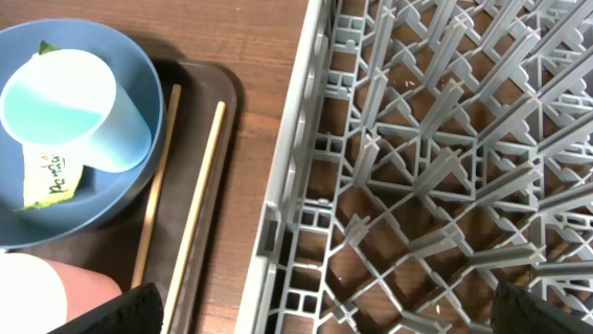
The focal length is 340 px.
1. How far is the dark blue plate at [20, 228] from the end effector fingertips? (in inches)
approx 11.8 in
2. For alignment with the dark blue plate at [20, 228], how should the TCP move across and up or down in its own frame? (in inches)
9.6 in left / 2.9 in down
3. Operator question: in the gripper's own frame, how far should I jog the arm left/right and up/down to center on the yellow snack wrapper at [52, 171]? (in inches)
9.2 in left / 1.5 in down
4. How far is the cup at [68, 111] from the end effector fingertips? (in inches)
approx 10.9 in
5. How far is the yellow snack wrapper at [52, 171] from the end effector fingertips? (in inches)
approx 12.1 in
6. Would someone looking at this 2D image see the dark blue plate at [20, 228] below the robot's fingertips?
no
